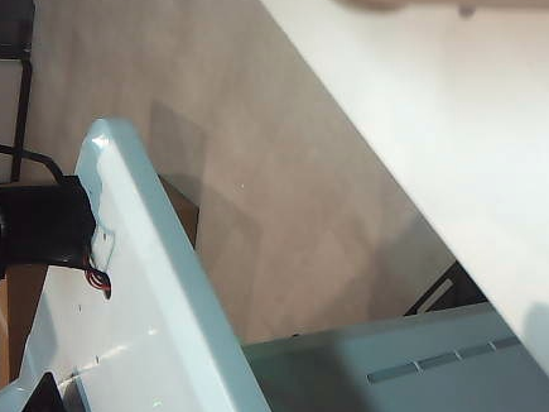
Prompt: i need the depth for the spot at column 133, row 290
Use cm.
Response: That's 40.4 cm.

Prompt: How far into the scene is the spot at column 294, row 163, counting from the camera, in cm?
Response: The camera is 143.9 cm from the spot at column 294, row 163.

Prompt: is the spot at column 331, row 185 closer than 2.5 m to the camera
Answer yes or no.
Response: Yes.

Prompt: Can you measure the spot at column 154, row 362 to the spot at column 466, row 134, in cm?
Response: roughly 28.6 cm

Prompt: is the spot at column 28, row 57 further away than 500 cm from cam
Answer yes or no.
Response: No.

